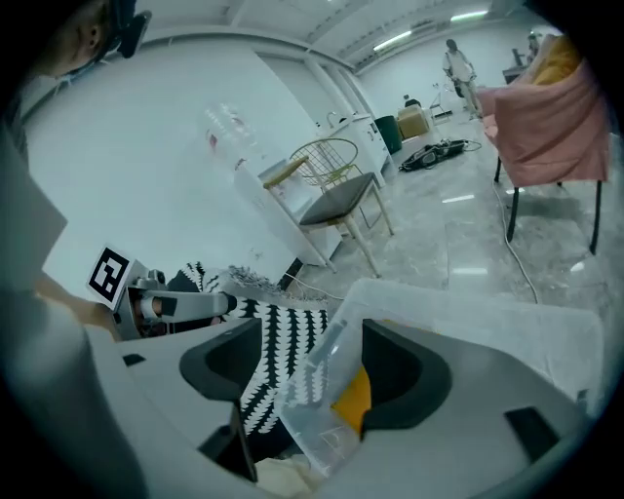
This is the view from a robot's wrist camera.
### quick q: pixel 201,132 under 0.5 m from the cam? True or false?
false

### quick q: pixel 177,249 under 0.3 m from the cam? True or false?
false

### quick q: pixel 296,307 under 0.9 m from the cam? True or false?
true

### quick q: pixel 394,137 under 0.9 m from the cam? True or false?
false

### quick q: pixel 178,294 under 0.05 m from the cam? True or false?
false

